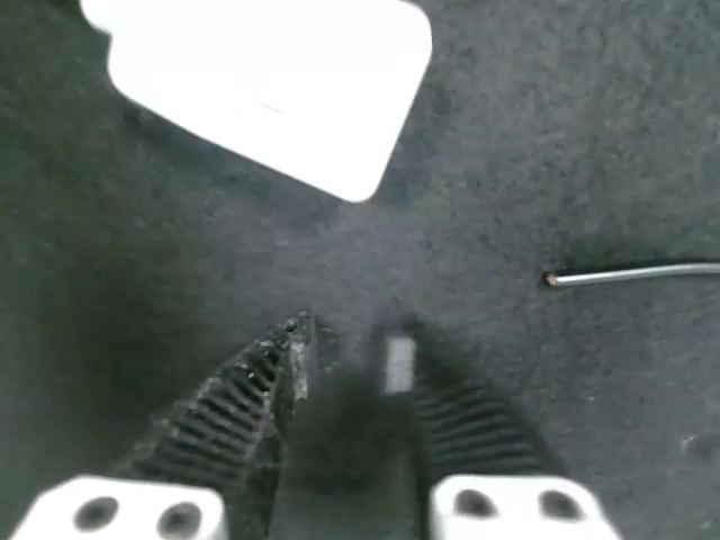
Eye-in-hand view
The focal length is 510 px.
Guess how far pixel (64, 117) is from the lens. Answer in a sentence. From the viewpoint of this photo, pixel (64, 117) is 0.105 m away.
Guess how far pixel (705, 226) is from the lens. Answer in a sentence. From the viewpoint of this photo, pixel (705, 226) is 0.121 m away.
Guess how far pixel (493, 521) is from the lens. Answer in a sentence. From the viewpoint of this photo, pixel (493, 521) is 0.071 m away.
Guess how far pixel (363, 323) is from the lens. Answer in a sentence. From the viewpoint of this photo, pixel (363, 323) is 0.125 m away.
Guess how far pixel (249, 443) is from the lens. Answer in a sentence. From the viewpoint of this photo, pixel (249, 443) is 0.088 m away.
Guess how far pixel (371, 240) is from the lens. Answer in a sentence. From the viewpoint of this photo, pixel (371, 240) is 0.118 m away.
